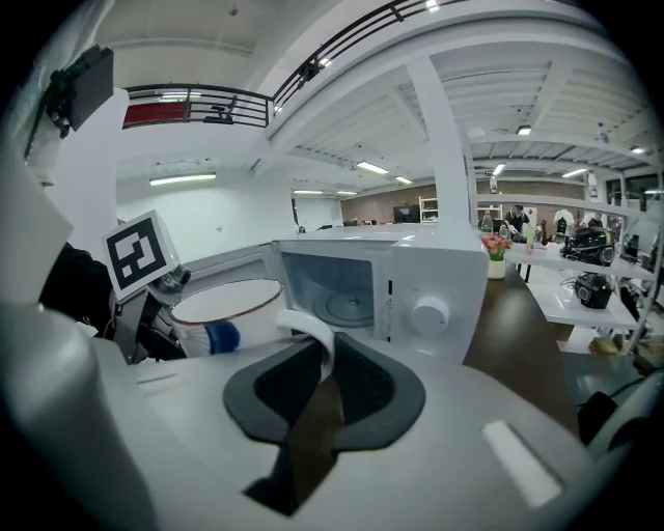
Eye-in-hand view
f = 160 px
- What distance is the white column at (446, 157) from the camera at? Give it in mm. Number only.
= 772
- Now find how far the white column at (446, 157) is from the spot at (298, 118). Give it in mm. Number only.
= 1781
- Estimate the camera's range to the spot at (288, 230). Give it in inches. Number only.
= 152.5
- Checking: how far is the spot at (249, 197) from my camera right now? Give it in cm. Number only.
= 310.3
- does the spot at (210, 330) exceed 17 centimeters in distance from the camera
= No.
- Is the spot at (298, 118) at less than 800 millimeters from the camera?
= No.
